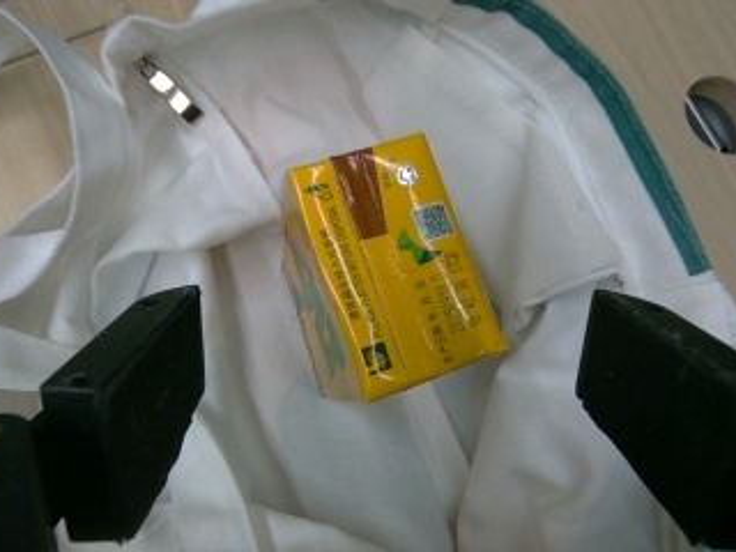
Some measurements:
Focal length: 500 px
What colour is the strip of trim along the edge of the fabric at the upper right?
Dark teal green
Am I right that point column 468, row 350 is closer to the camera than point column 47, row 95, or not? Reply YES or NO.
YES
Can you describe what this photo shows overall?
A small printed carton rests on a crumpled white cloth item with a zip, which is spread over a pale wood-look surface. The dark jaws of a gripper reach in from the left and right edges of the view.
Tell me which of point column 481, row 88 and point column 677, row 159 is more distant from the lens.
point column 677, row 159
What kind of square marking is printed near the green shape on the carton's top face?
A QR code
Need the closer of the carton at column 385, row 265 and point column 550, row 438 to the camera.
the carton at column 385, row 265
Depth-wise, point column 235, row 274 or point column 86, row 415: which comes first?
point column 86, row 415
